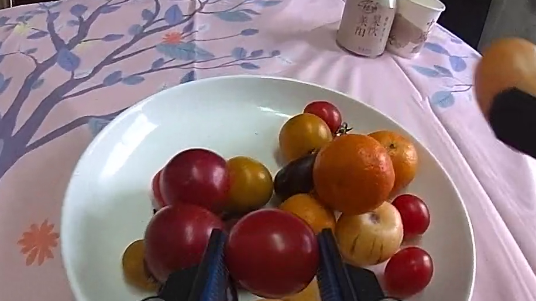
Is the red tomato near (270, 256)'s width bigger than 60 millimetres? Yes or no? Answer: No
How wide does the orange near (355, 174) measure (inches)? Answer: 1.8
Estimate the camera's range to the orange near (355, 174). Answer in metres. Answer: 0.186
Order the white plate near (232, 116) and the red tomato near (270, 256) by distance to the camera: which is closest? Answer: red tomato
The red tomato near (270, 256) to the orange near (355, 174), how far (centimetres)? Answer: 9.5
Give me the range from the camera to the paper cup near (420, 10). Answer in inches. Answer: 15.8
